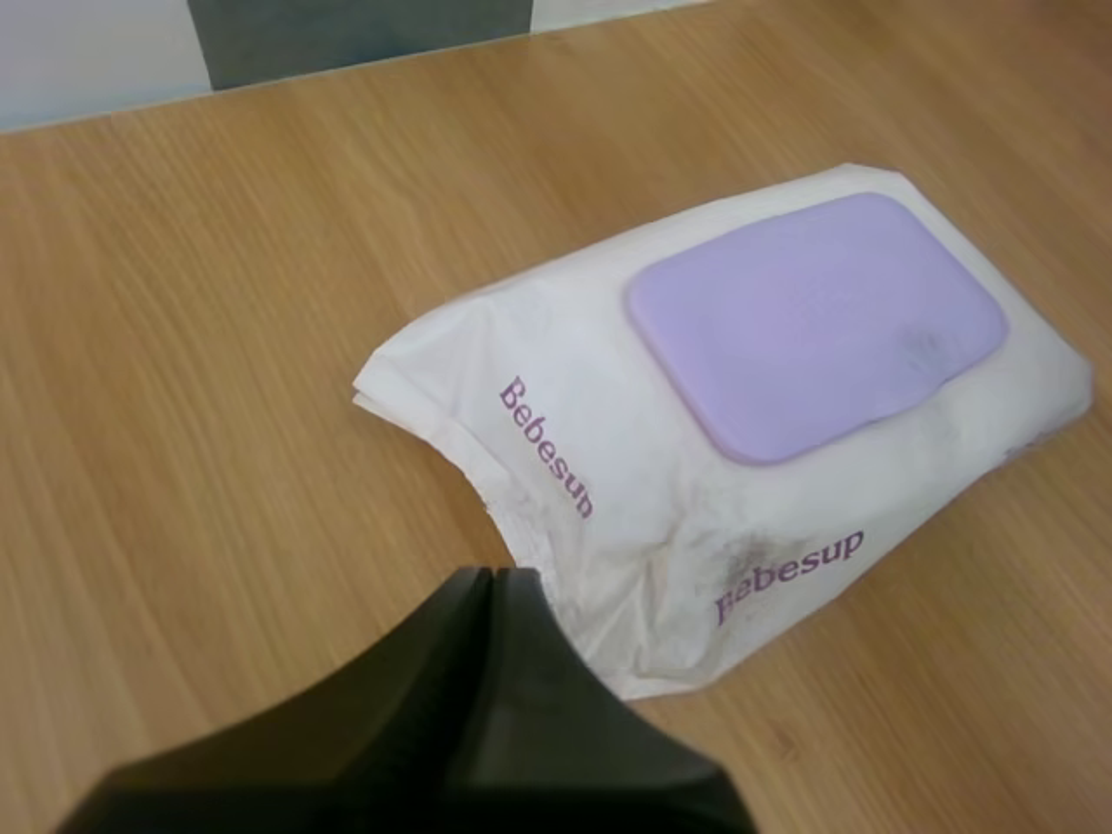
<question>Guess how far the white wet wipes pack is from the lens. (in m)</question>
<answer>0.172 m</answer>
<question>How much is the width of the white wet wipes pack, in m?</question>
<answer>0.121 m</answer>
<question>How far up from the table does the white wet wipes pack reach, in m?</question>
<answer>0.079 m</answer>
